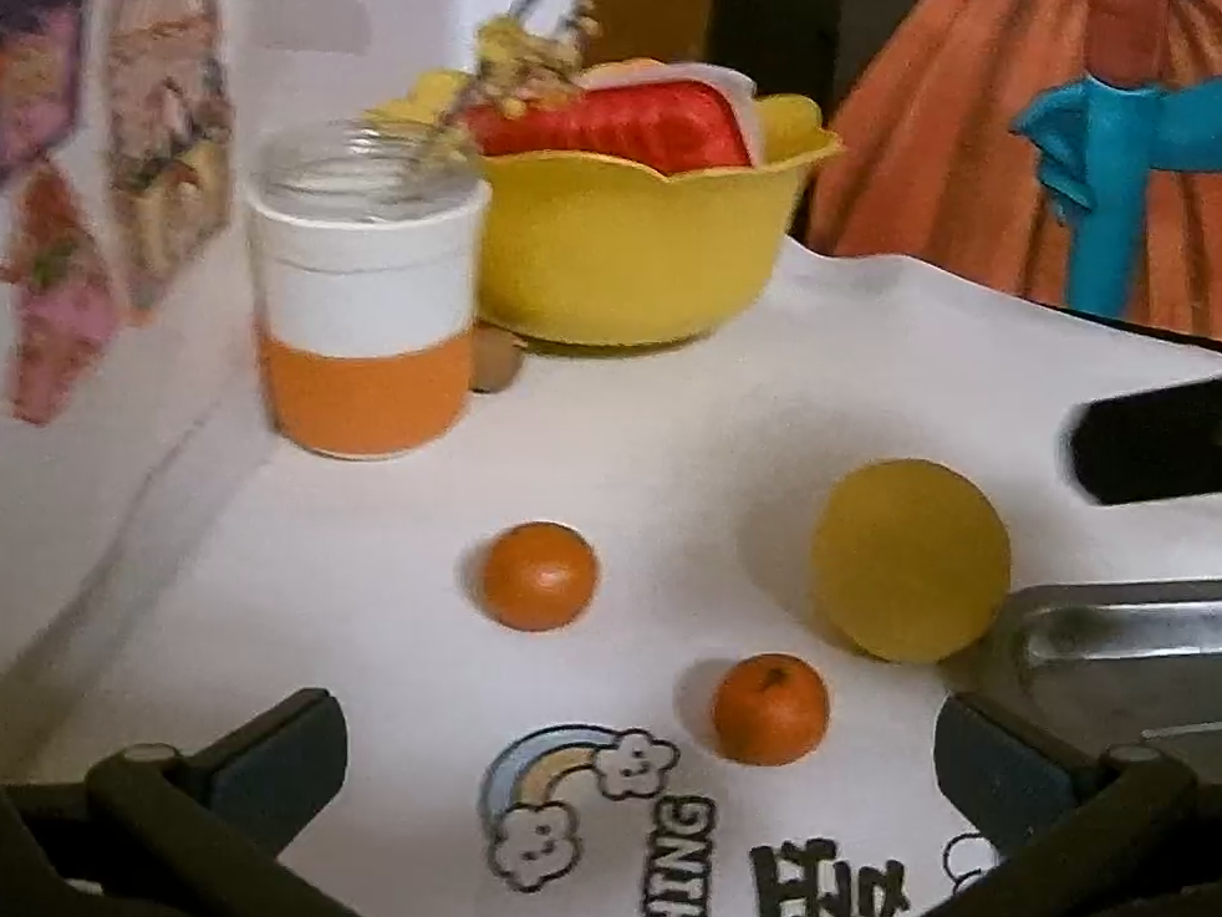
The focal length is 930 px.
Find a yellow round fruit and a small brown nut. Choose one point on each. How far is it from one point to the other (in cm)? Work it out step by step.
Yellow round fruit: at (910, 561), depth ≈ 23.8 cm
Small brown nut: at (497, 362), depth ≈ 36.3 cm
Offset in the image plane ≈ 14.5 cm
Depth offset = 36.3 − 23.8 = 12.5 cm
Distance = √(offset in the image plane² + depth offset²) = √(14.5² + 12.5²) = 19.1 cm
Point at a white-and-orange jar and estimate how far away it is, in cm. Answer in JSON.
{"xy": [366, 310], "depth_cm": 28.5}
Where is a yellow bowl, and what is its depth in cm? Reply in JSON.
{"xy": [646, 254], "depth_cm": 35.1}
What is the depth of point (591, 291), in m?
0.362
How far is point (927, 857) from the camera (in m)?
0.200
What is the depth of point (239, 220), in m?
0.280
